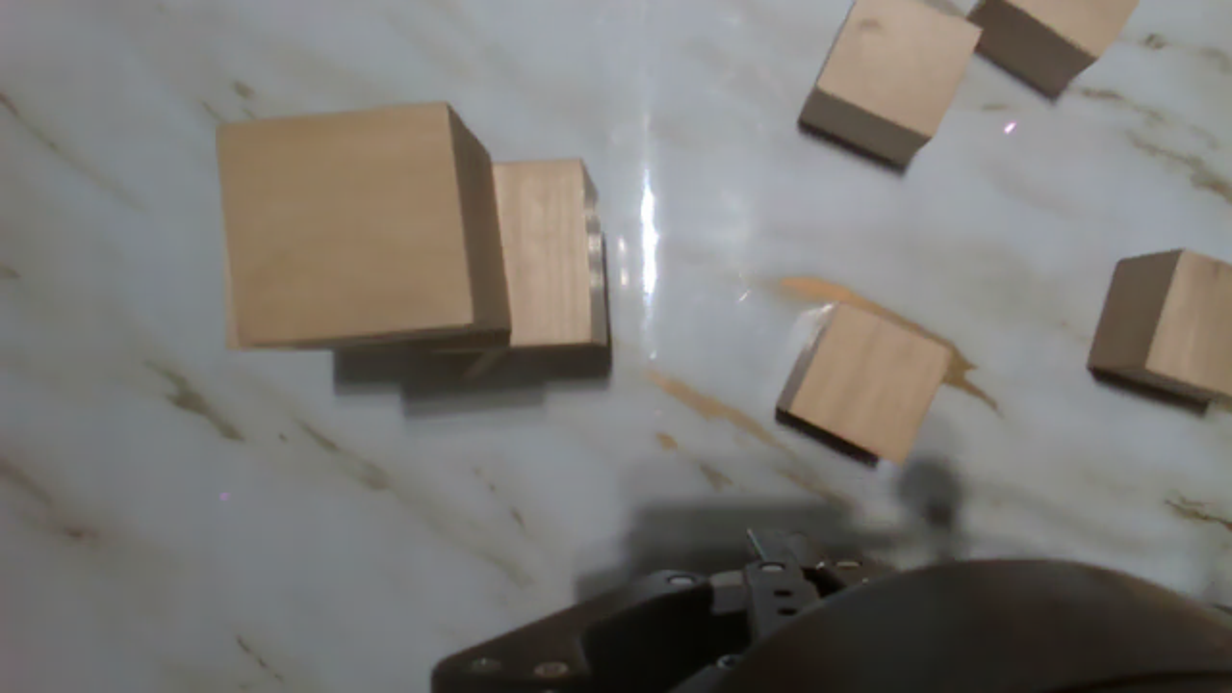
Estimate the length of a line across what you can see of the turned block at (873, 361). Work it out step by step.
True span ~ 5.0 cm
Opposite edges: (839, 437), (892, 321)
Span in pixels = sqrt((892 - 839)**2 + (437 - 321)**2) = 128 px
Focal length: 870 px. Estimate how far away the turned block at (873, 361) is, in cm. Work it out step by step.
Distance = focal length * true span / span in pixels = 870 * 5.0 / 128 = 34.0 cm
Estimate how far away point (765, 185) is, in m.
0.392
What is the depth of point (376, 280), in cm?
22.2
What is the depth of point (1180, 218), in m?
0.384
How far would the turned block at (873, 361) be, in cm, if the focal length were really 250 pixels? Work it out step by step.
Distance = focal length * true span / span in pixels = 250 * 5.0 / 128 = 9.8 cm
